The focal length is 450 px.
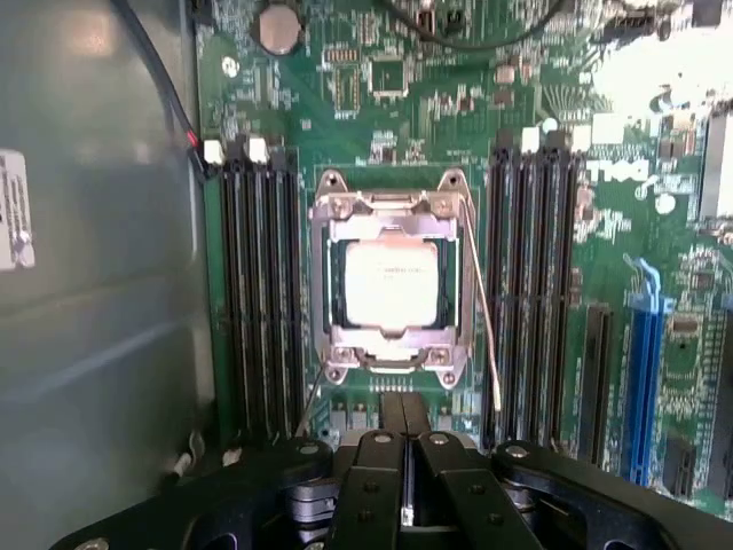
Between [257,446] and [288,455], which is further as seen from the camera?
[257,446]

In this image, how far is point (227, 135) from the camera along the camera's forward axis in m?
0.21

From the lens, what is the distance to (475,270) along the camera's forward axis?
0.689 ft

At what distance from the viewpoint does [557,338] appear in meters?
0.21

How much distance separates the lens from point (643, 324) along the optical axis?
0.20 metres

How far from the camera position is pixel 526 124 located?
0.658 feet

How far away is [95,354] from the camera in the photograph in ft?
0.50

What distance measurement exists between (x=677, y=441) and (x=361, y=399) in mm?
153

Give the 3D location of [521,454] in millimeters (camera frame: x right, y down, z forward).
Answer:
(36, 40, 104)

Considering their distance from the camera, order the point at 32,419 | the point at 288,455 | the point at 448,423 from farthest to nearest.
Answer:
1. the point at 448,423
2. the point at 32,419
3. the point at 288,455

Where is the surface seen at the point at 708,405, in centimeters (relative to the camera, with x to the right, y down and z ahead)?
(16.3, 5.9, 21.2)

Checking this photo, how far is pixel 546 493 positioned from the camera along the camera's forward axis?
0.317 ft

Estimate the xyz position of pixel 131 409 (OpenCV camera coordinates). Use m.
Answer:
(-0.091, 0.050, 0.173)

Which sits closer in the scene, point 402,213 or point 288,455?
point 288,455

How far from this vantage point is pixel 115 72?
0.517 feet

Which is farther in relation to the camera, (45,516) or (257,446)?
(257,446)

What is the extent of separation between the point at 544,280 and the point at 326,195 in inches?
4.25

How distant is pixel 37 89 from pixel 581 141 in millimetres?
189

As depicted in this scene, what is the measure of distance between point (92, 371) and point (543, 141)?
194 millimetres

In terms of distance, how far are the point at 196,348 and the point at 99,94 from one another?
123 mm

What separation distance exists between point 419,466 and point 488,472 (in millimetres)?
21

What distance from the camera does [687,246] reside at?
202 mm

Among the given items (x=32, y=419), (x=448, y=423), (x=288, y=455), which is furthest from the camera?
(x=448, y=423)
